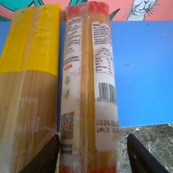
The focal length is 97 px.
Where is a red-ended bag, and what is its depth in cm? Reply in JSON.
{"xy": [88, 89], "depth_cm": 10.4}
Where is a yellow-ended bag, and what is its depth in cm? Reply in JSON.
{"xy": [27, 75], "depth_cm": 11.9}
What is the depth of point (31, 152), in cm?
9.3
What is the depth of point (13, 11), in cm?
26.4
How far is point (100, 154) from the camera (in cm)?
8.0
